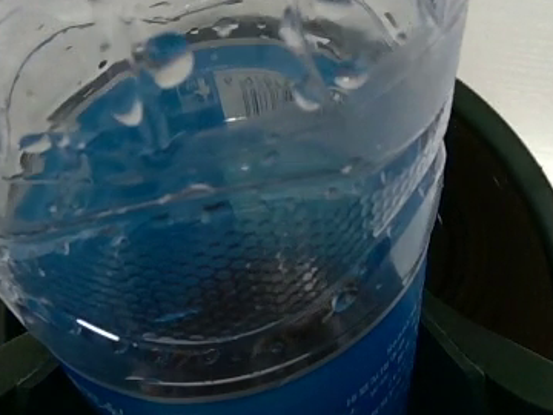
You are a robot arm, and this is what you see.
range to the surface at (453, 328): 10.2 cm
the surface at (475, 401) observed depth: 7.4 cm
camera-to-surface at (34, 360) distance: 8.9 cm
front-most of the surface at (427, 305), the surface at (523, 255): the surface at (427, 305)
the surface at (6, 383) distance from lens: 8.0 cm
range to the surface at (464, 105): 16.3 cm
